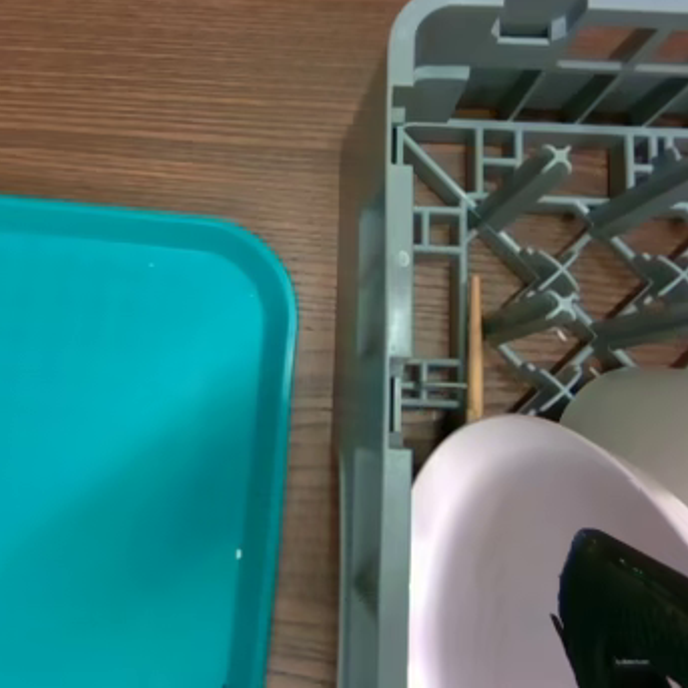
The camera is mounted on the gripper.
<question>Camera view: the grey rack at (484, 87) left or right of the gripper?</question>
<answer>Right.</answer>
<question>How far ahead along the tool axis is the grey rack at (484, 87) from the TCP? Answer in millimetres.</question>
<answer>About 233 mm.</answer>
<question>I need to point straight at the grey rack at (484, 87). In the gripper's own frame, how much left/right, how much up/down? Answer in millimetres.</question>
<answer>Right: 102 mm, up: 48 mm.</answer>
